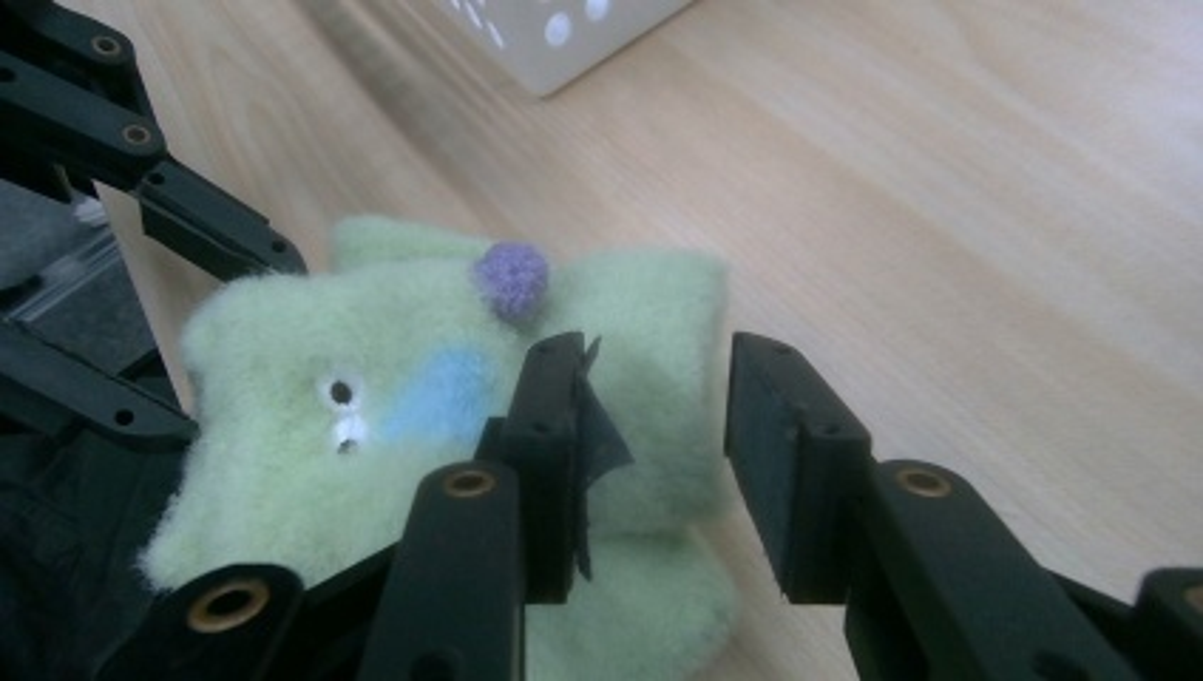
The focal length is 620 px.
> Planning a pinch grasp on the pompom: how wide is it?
I'd say 1.1 cm.
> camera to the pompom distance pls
It's 9.5 cm away.
